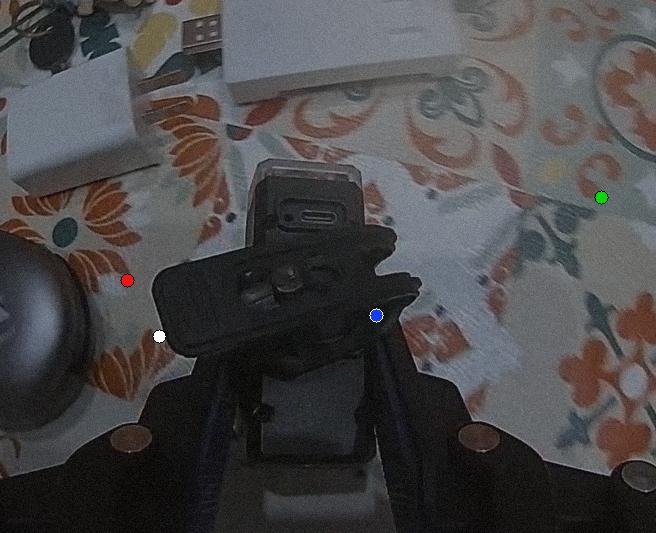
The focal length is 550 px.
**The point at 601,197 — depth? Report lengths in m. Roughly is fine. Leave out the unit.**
0.16

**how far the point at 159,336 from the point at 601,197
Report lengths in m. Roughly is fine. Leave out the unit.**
0.14

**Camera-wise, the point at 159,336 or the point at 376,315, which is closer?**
point at 376,315

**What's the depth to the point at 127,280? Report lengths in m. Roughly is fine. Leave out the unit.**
0.16

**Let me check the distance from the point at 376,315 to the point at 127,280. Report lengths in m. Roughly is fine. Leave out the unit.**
0.09

